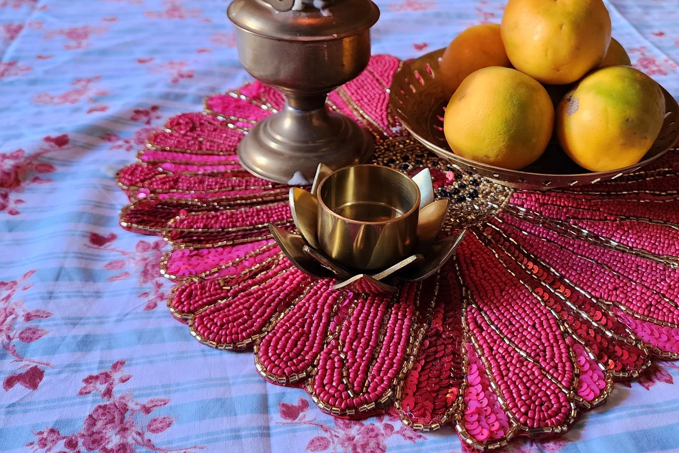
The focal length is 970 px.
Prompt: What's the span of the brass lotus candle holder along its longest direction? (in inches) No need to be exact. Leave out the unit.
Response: 4

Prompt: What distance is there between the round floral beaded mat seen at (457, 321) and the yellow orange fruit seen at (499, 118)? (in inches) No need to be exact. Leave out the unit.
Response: 5

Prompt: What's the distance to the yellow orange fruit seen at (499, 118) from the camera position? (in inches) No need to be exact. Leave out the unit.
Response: 22

